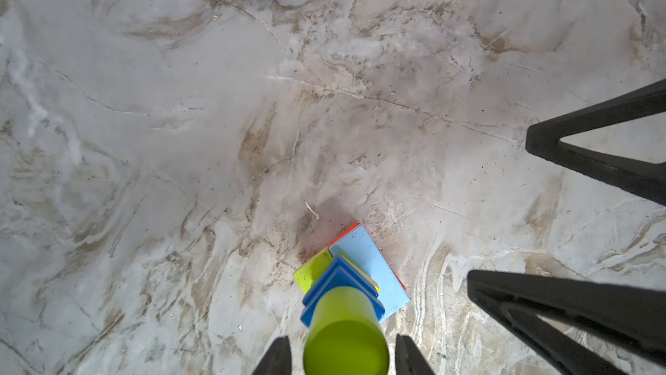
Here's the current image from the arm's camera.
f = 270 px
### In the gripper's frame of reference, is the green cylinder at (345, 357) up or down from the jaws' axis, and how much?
2 mm up

